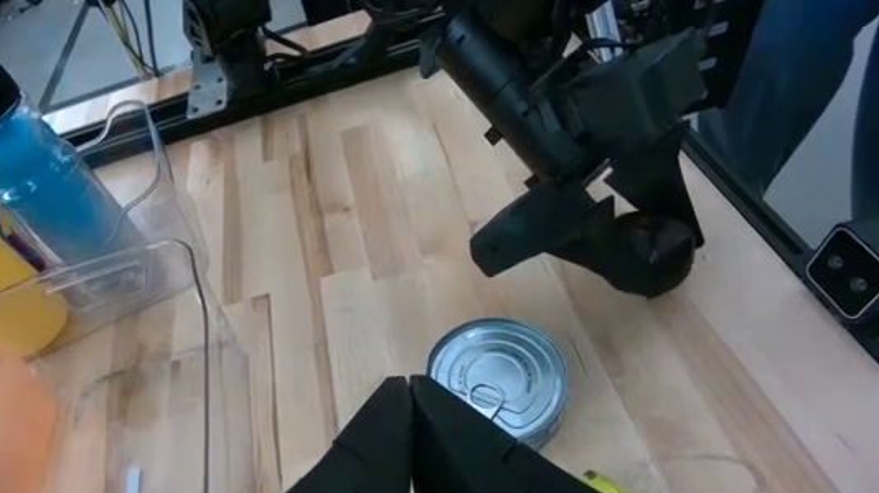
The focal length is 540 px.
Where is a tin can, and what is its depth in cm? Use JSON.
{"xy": [497, 363], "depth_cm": 33.1}
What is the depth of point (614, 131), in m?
0.282
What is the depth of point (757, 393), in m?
0.309
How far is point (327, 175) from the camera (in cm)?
52.9
